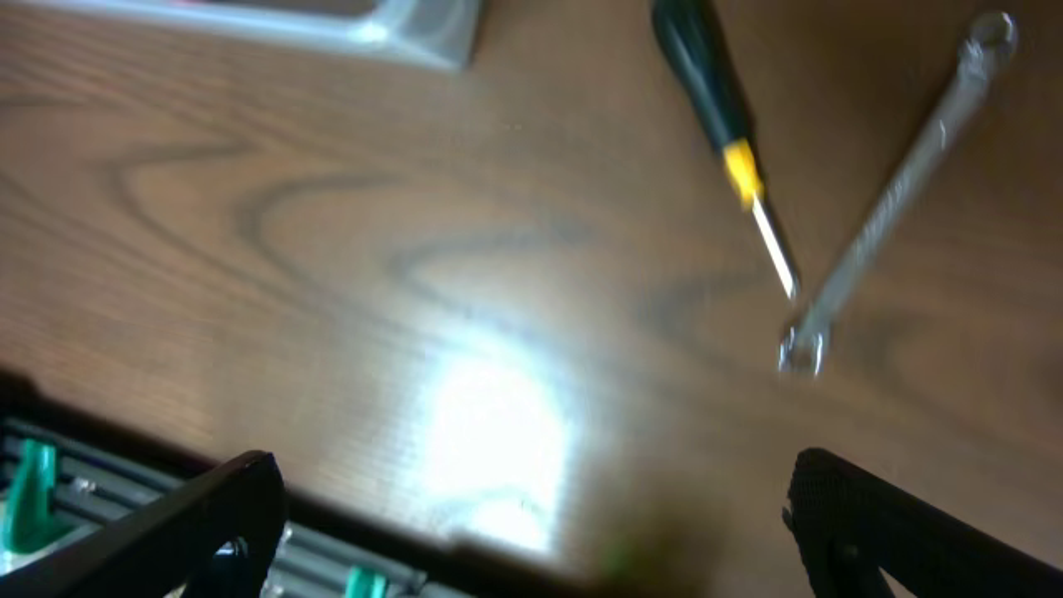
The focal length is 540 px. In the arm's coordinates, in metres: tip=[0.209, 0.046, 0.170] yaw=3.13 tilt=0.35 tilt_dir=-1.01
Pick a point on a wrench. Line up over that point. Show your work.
Wrench: pixel (987, 49)
Where the gripper would land: (598, 318)
Error right in the picture: about 0.158 m
Error up in the picture: about 0.120 m
Picture right, in the arm's axes = (cos(yaw), sin(yaw)) = (cos(3.13), sin(3.13)) = (-1.000, 0.012)
Picture up, in the arm's axes = (-sin(yaw), cos(yaw)) = (-0.012, -1.000)
Move = error right * picture right + error up * picture up = 0.158 * (-1.000, 0.012) + 0.120 * (-0.012, -1.000) = (-0.159, -0.118) m
New position = tip + move = (0.209, 0.046) + (-0.159, -0.118) = (0.050, -0.072) m
Length of the move = sqrt((-0.159)^2 + (-0.118)^2) = 0.198 m
Lined up already (within 0.02 m)? 0.198 >= 0.02, so no
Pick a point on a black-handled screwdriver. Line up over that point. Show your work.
Black-handled screwdriver: pixel (688, 34)
Where the gripper would land: (598, 318)
Error right in the picture: about 0.037 m
Error up in the picture: about 0.127 m
Picture right, in the arm's axes = (cos(yaw), sin(yaw)) = (cos(3.13), sin(3.13)) = (-1.000, 0.012)
Picture up, in the arm's axes = (-sin(yaw), cos(yaw)) = (-0.012, -1.000)
Move = error right * picture right + error up * picture up = 0.037 * (-1.000, 0.012) + 0.127 * (-0.012, -1.000) = (-0.039, -0.127) m
New position = tip + move = (0.209, 0.046) + (-0.039, -0.127) = (0.170, -0.081) m
Length of the move = sqrt((-0.039)^2 + (-0.127)^2) = 0.133 m
Lined up already (within 0.02 m)? 0.133 >= 0.02, so no
